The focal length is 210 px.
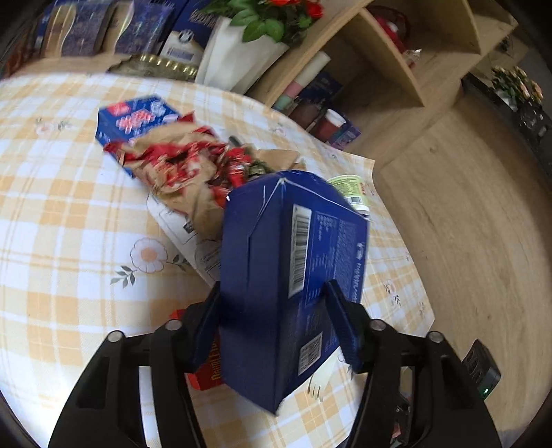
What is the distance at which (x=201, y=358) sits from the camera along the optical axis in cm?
6.7

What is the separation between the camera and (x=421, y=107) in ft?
1.583

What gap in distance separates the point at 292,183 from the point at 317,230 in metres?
0.030

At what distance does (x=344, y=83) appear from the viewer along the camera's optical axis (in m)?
0.702

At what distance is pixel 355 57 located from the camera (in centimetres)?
58.9

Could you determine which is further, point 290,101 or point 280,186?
point 290,101

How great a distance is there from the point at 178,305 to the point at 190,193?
88 millimetres

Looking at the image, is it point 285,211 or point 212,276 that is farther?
point 212,276

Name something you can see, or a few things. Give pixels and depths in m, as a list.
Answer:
- dark blue coffee box [293, 276]: 0.088 m
- blue-and-red carton [135, 117]: 0.155 m

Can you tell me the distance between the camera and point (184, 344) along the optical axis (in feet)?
0.218

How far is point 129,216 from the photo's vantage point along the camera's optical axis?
0.150 m

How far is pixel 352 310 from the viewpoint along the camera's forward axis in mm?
88

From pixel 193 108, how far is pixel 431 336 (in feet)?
1.271

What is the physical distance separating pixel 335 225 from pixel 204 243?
94 mm

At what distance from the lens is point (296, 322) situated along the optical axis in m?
0.093

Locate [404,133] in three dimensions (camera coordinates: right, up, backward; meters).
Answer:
(0.442, 0.327, -0.571)

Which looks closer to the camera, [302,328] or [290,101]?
[302,328]

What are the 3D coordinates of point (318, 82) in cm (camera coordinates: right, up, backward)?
(16.1, 54.0, -63.3)
